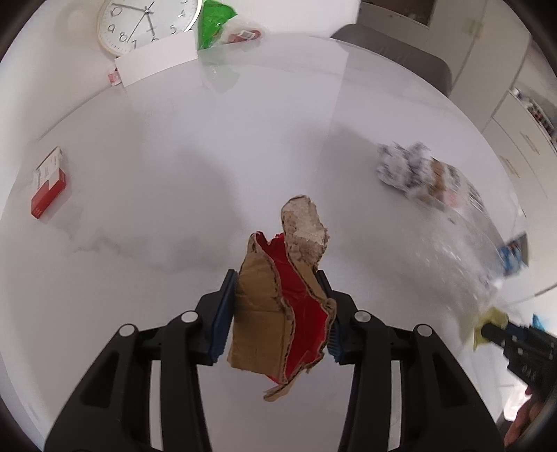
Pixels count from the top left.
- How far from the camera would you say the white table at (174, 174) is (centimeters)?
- 21.0 cm
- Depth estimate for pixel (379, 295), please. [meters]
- 0.163 m
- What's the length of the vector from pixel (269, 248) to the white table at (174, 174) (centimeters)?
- 16.3 cm
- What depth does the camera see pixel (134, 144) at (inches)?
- 9.2 in
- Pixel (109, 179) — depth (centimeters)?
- 20.6 cm
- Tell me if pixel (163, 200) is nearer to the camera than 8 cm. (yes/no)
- No
